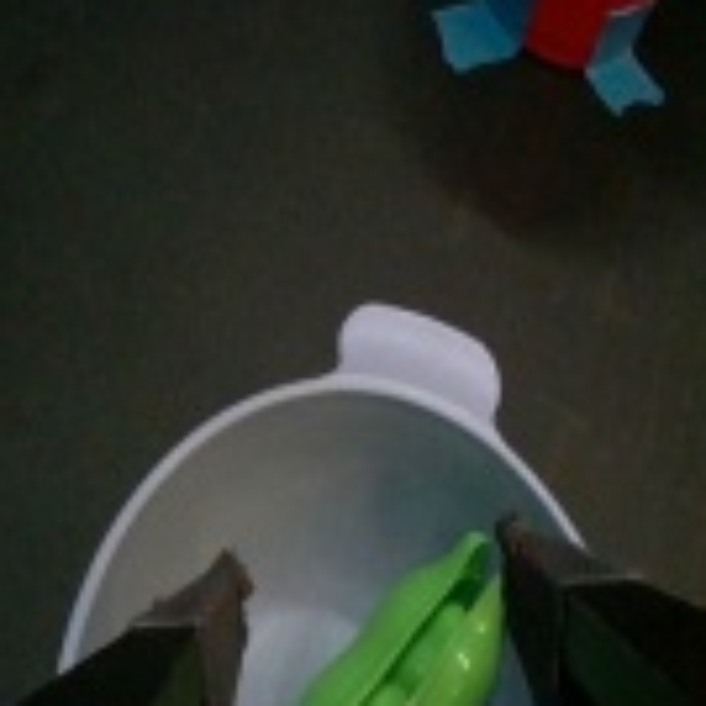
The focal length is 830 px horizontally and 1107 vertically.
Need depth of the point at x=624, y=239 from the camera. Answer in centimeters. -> 30.4cm
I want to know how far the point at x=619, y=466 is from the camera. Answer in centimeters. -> 26.6cm
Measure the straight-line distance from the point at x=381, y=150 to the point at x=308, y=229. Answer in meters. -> 0.039m
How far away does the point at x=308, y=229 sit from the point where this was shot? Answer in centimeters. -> 28.5cm
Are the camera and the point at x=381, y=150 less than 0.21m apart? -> No
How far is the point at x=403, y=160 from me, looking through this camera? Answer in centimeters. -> 30.3cm
